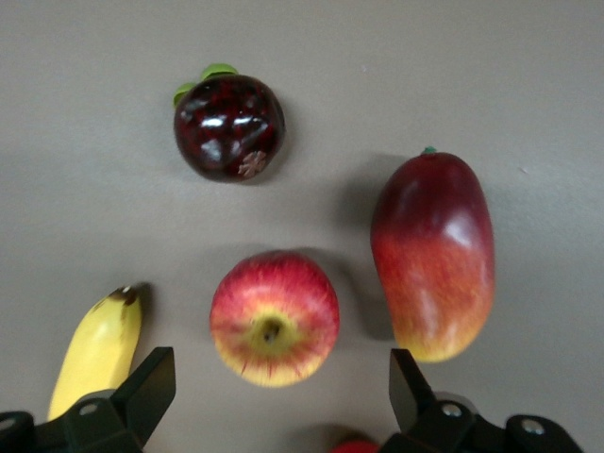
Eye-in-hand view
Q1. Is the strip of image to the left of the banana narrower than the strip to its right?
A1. Yes.

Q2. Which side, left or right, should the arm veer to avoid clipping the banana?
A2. Right.

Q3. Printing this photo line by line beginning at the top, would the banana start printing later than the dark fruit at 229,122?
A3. Yes.

